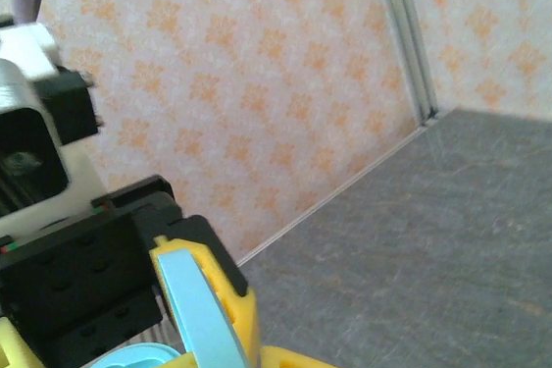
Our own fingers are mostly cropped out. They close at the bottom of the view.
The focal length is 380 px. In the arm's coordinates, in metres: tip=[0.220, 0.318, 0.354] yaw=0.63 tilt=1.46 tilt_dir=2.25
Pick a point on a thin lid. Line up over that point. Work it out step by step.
Thin lid: pixel (205, 326)
Going straight down, the gripper lands at: (254, 363)
Gap right in the picture ~ 0.001 m
Gap up in the picture ~ -0.008 m (measured parallel to the ground, though from here the point appears above the landing spot)
Picture right, in the arm's axes = (cos(yaw), sin(yaw)) = (cos(0.63), sin(0.63)) = (0.808, 0.589)
Picture up, in the arm's axes = (-sin(yaw), cos(yaw)) = (-0.589, 0.808)
Move = gap right * picture right + gap up * picture up = 0.001 * (0.808, 0.589) + (-0.008) * (-0.589, 0.808) = (0.006, -0.006) m
New position = tip + move = (0.220, 0.318) + (0.006, -0.006) = (0.226, 0.312) m
Length of the move = sqrt(0.006**2 + (-0.006)**2) = 0.008 m
Already lined up (within 0.02 m)? 0.008 < 0.02, so yes
